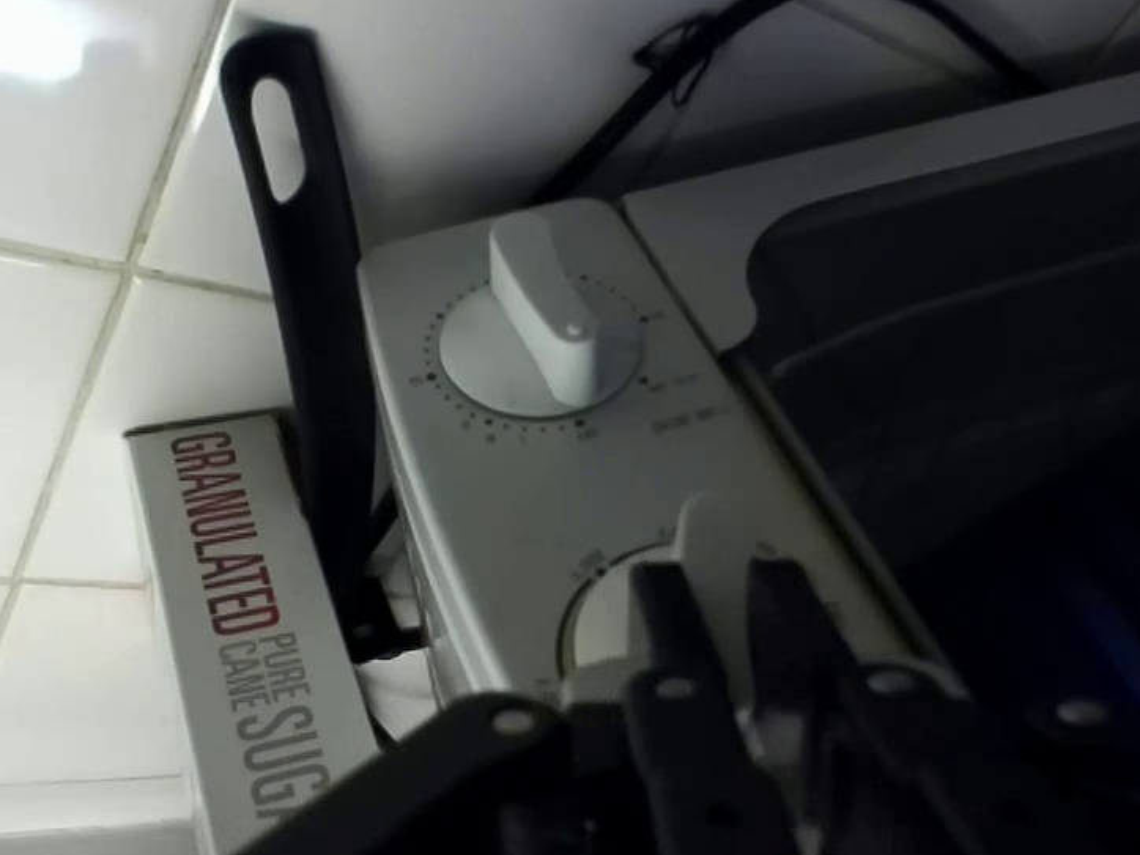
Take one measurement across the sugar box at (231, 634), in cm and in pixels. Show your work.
Real size ~ 3.8 cm
Endpoints: (169, 647), (333, 615)
Size in the image = sqrt((333 - 169)**2 + (647 - 615)**2) = 167 px
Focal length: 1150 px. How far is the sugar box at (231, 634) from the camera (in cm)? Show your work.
Distance = focal length * real size / size in the image = 1150 * 3.8 / 167 = 26.2 cm
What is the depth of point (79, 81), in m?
0.226
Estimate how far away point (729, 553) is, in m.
0.179
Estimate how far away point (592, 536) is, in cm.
20.6
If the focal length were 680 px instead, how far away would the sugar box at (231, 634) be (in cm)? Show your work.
Distance = focal length * real size / size in the image = 680 * 3.8 / 167 = 15.5 cm
